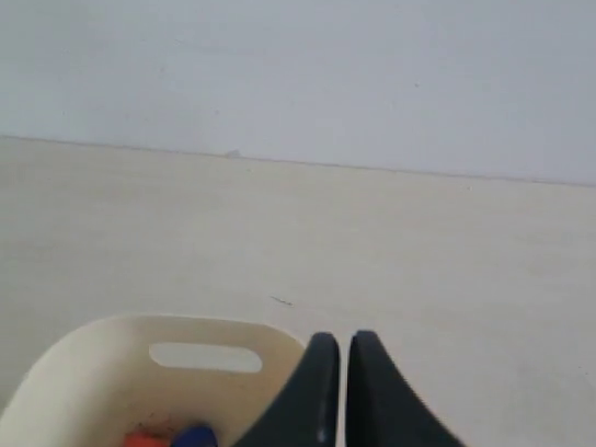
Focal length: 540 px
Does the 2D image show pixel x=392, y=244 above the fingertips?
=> Yes
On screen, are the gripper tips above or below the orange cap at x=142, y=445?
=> Above
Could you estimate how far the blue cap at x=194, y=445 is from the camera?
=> 40.9cm
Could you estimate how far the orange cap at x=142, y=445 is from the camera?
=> 40.5cm
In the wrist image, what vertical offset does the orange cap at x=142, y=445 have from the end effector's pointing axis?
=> 22.1cm down
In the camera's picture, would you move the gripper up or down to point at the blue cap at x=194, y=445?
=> Down
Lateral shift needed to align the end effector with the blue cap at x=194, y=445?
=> 11.3cm left
